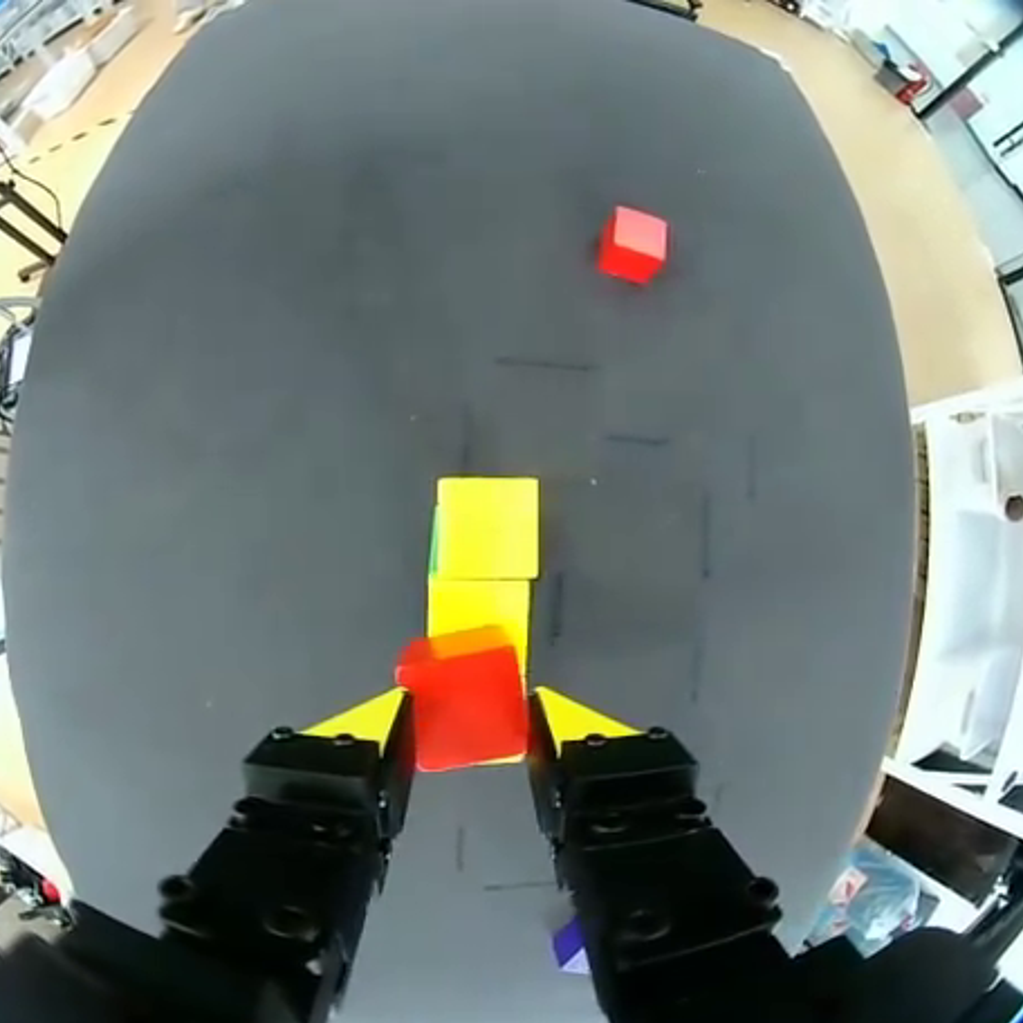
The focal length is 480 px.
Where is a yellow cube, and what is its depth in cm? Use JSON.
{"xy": [485, 521], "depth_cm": 14.0}
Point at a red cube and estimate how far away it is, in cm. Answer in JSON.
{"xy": [636, 236], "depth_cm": 21.0}
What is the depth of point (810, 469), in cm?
24.3
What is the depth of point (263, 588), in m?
0.221
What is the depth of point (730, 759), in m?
0.235
